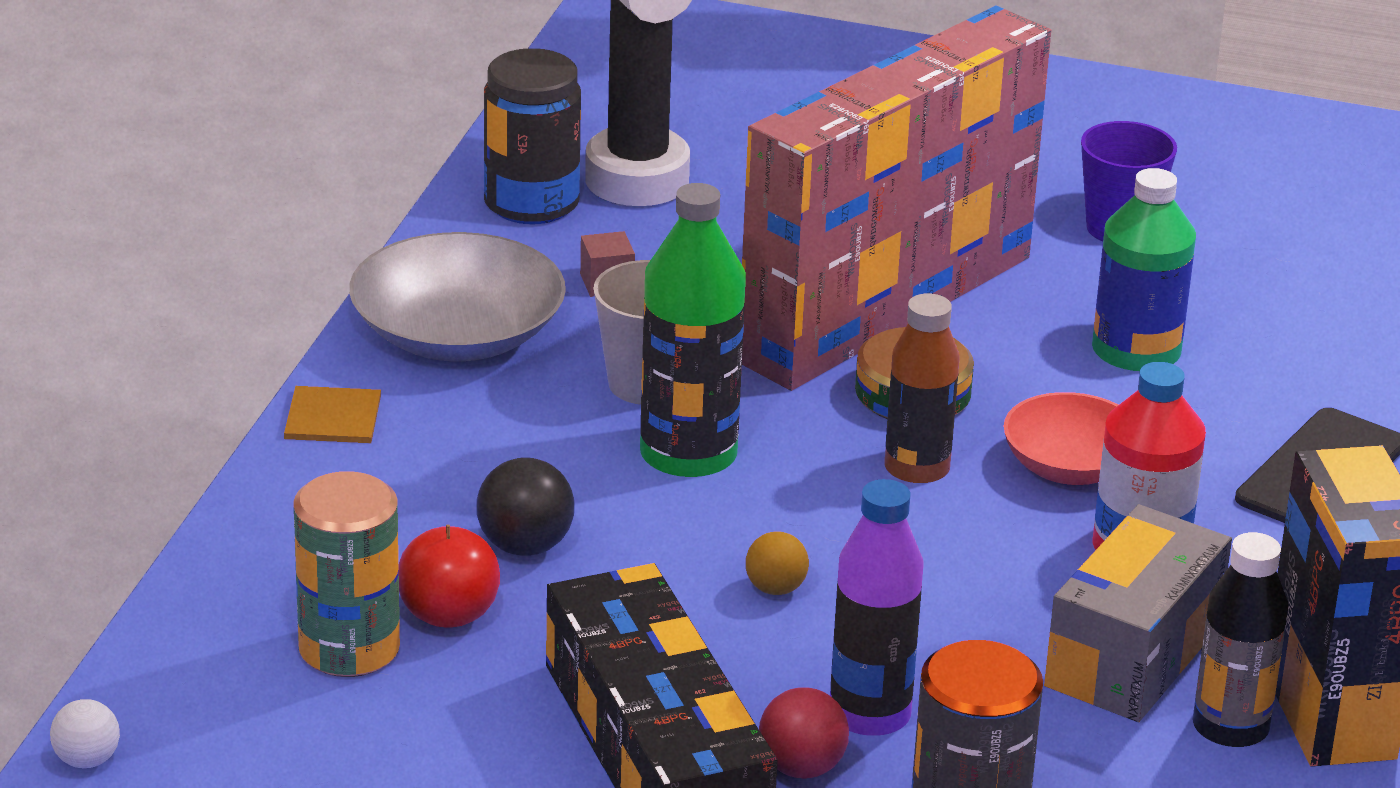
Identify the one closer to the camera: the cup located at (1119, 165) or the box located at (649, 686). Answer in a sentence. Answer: Pretty sure it's the box.
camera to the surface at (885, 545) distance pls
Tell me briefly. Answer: Close to 2.23 m.
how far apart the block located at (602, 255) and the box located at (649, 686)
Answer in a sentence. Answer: I get 0.57 m.
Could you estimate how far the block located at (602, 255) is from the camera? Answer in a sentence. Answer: Its depth is about 2.72 m.
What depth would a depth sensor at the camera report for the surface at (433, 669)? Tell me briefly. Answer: Roughly 2.34 m.
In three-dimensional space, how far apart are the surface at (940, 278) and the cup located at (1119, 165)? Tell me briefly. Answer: Estimated: 0.18 m.
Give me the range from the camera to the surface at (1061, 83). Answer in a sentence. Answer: The camera is 3.05 m from the surface at (1061, 83).
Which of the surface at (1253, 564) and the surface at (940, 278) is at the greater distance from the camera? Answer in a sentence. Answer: That would be the surface at (940, 278).
